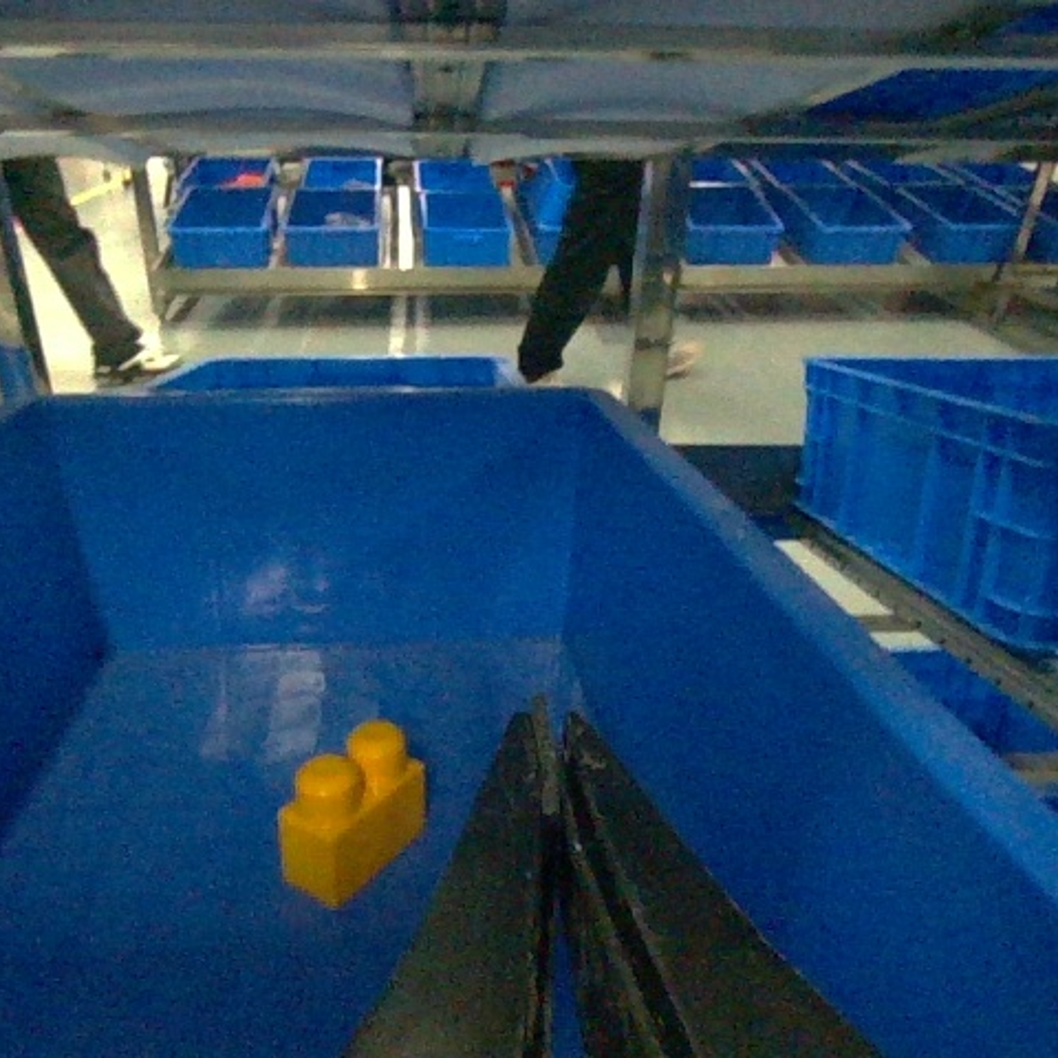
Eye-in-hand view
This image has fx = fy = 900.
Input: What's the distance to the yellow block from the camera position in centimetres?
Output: 37.2
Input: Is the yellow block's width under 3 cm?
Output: no
